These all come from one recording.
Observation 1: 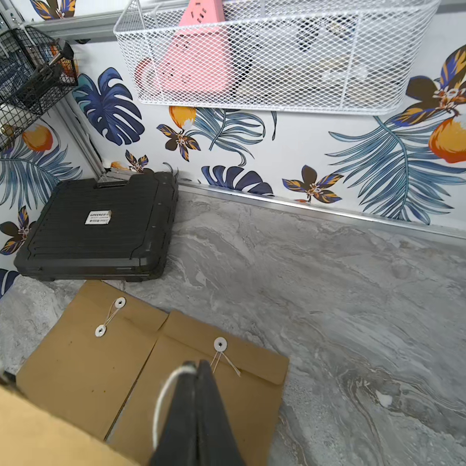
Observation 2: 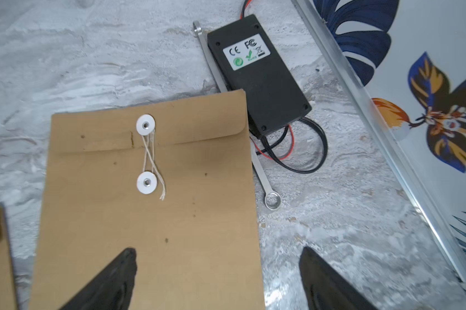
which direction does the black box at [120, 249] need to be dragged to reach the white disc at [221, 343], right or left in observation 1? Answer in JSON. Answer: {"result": "right"}
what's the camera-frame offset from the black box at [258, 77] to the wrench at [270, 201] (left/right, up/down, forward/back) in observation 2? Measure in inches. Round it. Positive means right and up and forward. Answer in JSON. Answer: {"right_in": 1, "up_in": -6, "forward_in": 0}
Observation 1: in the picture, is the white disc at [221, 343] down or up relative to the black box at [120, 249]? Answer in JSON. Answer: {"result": "down"}
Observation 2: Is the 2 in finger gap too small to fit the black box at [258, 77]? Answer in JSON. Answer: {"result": true}
